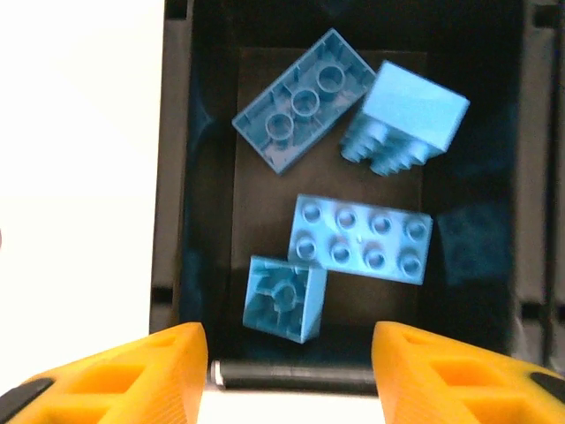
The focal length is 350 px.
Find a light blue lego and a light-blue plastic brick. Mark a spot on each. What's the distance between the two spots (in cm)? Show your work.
Light blue lego: at (285, 291), depth ≈ 16.2 cm
Light-blue plastic brick: at (297, 109), depth ≈ 16.6 cm
Offset in the image plane ≈ 8.6 cm
Depth offset = 16.6 - 16.2 = 0.4 cm
Distance = √(offset in the image plane² + depth offset²) = √(8.6² + 0.4²) = 8.6 cm
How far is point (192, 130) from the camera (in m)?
0.112
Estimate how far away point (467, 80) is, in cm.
13.7
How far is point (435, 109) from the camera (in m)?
0.116
